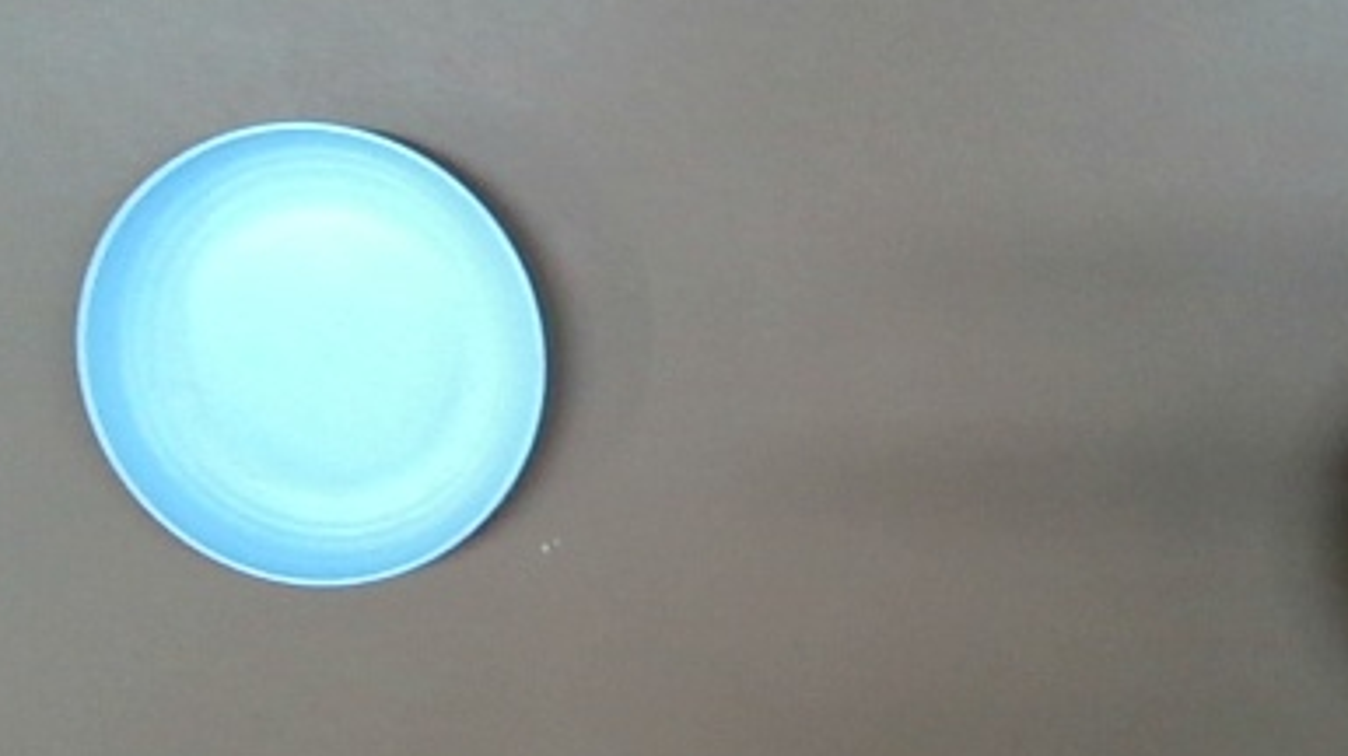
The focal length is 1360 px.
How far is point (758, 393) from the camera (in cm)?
58.8
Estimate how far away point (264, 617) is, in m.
0.61
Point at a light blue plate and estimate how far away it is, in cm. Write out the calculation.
Pixel: (309, 313)
Endpoints: (78, 353), (544, 353)
Size in the image = 544 − 78 = 466 px
True size ≈ 19.5 cm
Distance from the camera = focal length × true size / size in the image = 1360 × 19.5 / 466 = 56.9 cm
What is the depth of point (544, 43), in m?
0.56
